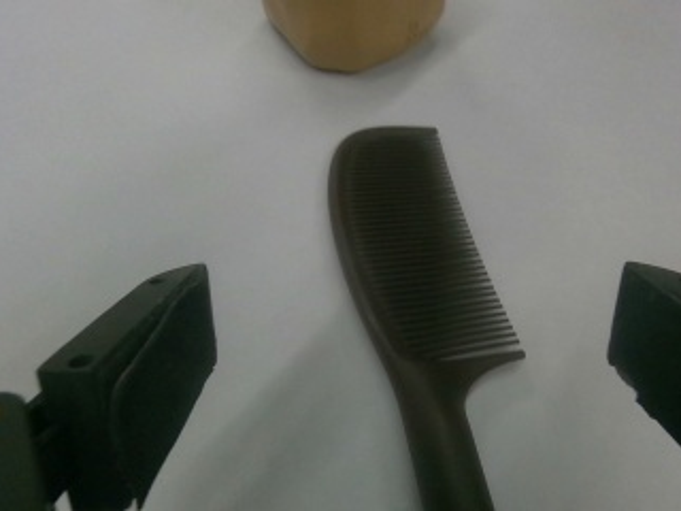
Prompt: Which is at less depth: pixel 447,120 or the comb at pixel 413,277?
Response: the comb at pixel 413,277

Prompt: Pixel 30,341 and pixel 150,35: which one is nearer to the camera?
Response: pixel 30,341

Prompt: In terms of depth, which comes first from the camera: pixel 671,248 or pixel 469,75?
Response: pixel 671,248

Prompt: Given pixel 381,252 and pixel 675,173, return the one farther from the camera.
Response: pixel 675,173

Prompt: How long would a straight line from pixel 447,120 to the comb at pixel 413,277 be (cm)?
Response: 8.3 cm

